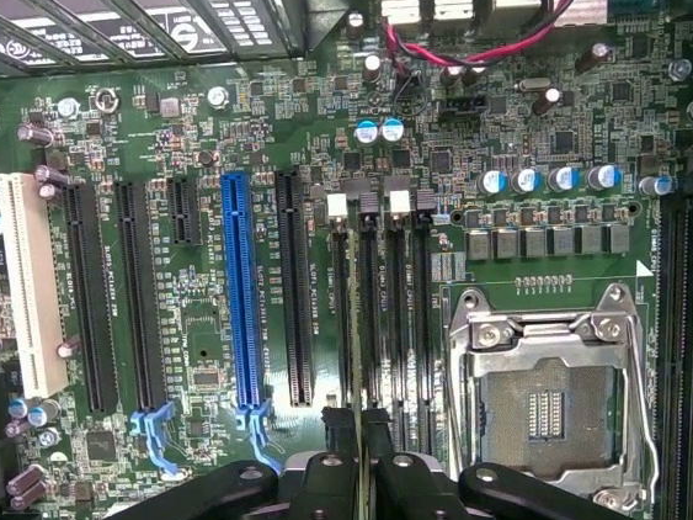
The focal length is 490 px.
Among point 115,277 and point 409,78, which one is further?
point 115,277

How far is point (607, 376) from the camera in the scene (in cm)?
18.9

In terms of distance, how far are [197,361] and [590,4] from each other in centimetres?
18.7

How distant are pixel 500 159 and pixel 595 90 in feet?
0.141

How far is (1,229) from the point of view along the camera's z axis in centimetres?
17.7

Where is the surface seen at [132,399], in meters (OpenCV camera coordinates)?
(-0.089, 0.058, 0.196)

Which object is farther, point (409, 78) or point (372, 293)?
point (372, 293)

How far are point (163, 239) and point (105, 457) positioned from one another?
0.317ft

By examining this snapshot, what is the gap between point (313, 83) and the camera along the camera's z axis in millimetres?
185

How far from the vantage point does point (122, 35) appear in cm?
15.7

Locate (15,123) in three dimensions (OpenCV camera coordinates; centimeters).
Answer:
(-13.0, -5.3, 18.8)

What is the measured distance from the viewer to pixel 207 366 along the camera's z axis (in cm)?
19.5

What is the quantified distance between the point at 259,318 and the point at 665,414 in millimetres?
165

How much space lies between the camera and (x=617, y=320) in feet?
0.609

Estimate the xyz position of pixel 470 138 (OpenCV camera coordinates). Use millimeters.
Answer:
(47, -46, 185)

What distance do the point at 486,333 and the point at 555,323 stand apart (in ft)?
0.089

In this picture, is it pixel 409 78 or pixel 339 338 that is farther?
pixel 339 338

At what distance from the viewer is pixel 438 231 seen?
0.618 ft

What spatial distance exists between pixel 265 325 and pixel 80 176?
0.094 m

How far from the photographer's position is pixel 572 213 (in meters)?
0.186

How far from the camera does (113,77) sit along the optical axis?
0.609ft
